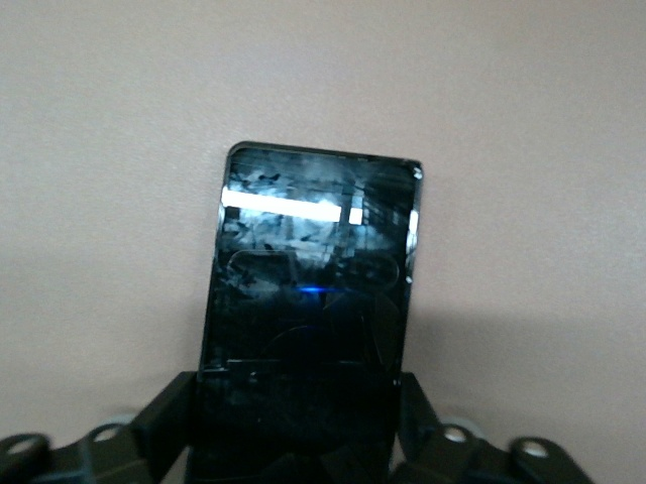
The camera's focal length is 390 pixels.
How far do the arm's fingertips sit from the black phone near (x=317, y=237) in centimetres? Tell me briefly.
Roughly 6.7cm.
